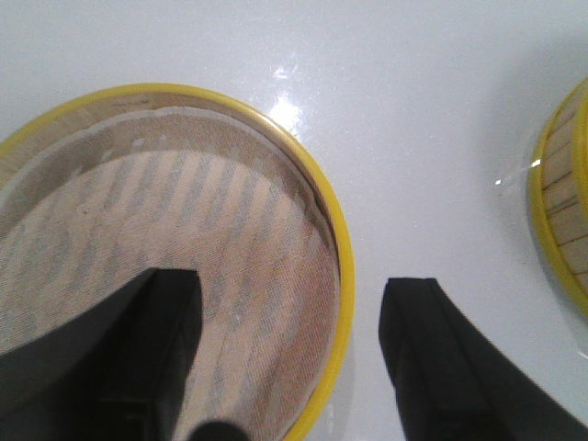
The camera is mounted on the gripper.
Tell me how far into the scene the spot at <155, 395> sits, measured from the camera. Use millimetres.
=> 76 mm.
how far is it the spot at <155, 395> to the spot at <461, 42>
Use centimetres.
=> 33.1 cm.
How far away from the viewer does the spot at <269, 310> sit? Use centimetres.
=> 25.3 cm.
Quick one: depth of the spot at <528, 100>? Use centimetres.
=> 31.6 cm.
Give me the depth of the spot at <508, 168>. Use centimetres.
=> 30.1 cm.
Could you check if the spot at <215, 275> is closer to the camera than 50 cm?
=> Yes.
